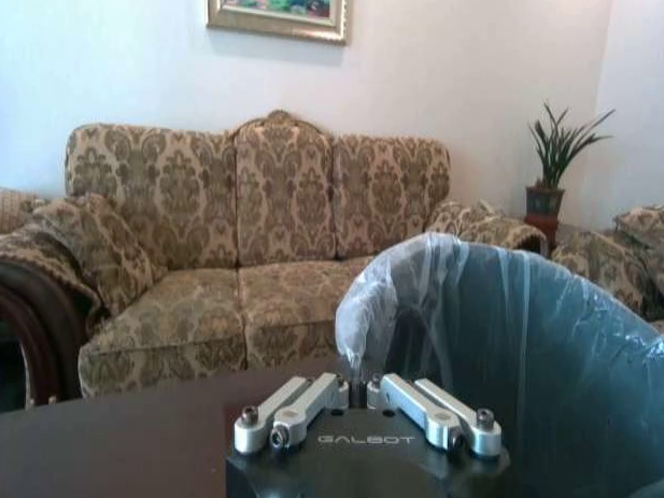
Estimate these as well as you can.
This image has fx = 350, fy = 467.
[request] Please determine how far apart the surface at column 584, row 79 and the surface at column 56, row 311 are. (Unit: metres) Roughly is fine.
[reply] Just about 3.63 metres.
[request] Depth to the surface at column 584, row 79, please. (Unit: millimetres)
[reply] It's about 2829 millimetres away.
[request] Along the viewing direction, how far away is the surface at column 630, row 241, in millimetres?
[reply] 1532 millimetres or so.
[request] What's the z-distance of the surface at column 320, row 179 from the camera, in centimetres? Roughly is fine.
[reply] The camera is 198 centimetres from the surface at column 320, row 179.
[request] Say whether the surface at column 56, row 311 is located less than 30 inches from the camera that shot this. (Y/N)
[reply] N
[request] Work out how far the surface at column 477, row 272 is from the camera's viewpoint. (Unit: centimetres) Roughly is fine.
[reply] Depth: 31 centimetres.
